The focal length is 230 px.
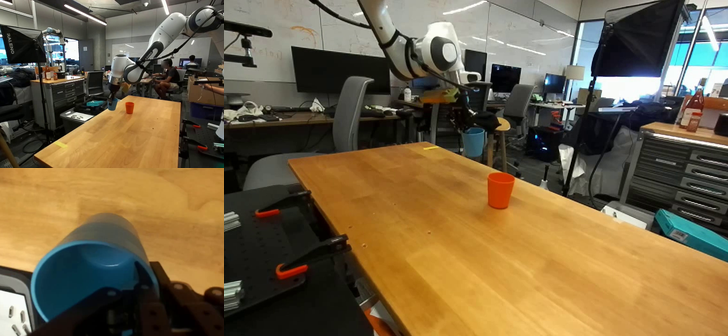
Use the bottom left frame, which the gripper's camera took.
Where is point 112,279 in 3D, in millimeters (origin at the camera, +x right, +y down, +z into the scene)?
(0, 25, 215)

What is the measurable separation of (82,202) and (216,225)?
16.5 cm

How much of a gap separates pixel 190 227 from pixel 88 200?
13.1cm

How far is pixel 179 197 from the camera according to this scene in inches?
10.63

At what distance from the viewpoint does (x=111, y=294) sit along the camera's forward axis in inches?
4.66

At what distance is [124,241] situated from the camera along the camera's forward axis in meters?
0.14

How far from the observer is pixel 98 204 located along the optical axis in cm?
28.9

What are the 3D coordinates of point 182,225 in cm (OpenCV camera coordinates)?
(8.6, -3.3, 29.0)

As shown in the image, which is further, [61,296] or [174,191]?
[174,191]

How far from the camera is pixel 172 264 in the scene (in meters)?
0.33

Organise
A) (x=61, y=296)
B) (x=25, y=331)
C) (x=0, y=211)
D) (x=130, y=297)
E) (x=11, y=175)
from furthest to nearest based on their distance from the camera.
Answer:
(x=25, y=331), (x=0, y=211), (x=11, y=175), (x=61, y=296), (x=130, y=297)

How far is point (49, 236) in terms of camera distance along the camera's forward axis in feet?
1.07

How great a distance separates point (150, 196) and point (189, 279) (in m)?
0.14

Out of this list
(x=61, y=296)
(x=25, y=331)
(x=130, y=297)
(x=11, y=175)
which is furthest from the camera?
(x=25, y=331)

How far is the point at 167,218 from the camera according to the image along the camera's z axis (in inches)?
11.30

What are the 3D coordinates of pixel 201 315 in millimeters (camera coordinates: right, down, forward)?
(37, 26, 97)

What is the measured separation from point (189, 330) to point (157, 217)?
205 mm

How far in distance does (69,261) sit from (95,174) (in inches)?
4.75

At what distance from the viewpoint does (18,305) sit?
850 mm

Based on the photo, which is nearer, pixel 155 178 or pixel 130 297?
pixel 130 297

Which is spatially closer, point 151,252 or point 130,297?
point 130,297

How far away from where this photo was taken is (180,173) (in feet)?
0.83

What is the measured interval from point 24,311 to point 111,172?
2.456 ft
